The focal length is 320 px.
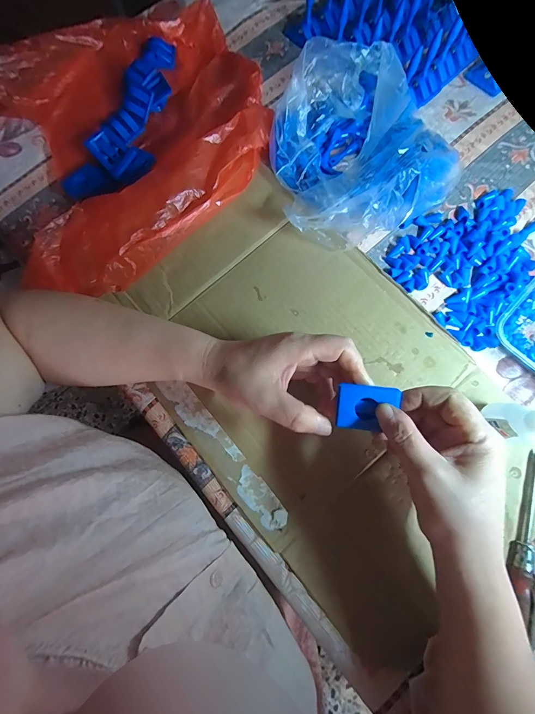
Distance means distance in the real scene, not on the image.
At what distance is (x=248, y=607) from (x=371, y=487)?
13.5 cm

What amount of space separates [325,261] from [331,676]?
3.701 ft

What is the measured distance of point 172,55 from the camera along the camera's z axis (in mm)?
420

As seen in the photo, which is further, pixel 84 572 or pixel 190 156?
pixel 190 156

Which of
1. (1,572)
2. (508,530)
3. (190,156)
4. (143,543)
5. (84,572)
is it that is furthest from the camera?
(190,156)

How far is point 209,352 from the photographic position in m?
0.260

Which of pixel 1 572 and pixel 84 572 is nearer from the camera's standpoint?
pixel 1 572

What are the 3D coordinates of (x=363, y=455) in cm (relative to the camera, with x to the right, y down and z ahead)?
(8.7, 8.9, 29.0)

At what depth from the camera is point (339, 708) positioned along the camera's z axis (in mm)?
862

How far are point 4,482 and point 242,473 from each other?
0.171 m

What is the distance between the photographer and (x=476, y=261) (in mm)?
324

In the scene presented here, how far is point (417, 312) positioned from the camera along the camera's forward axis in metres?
0.317

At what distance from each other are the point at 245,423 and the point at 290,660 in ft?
0.587

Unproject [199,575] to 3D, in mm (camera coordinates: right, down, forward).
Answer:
(-50, 162, 240)

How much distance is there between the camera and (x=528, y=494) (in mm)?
271

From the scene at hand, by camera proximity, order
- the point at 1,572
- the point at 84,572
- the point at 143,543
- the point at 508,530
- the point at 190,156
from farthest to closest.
1. the point at 190,156
2. the point at 508,530
3. the point at 143,543
4. the point at 84,572
5. the point at 1,572

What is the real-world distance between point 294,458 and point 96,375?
0.190m

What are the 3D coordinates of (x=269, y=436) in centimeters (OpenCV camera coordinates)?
(0.2, 7.2, 29.4)

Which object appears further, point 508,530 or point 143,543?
point 508,530

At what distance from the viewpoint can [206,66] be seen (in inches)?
15.76

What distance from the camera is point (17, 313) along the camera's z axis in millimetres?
272

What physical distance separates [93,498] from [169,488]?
6.4cm

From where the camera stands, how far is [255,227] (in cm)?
34.7
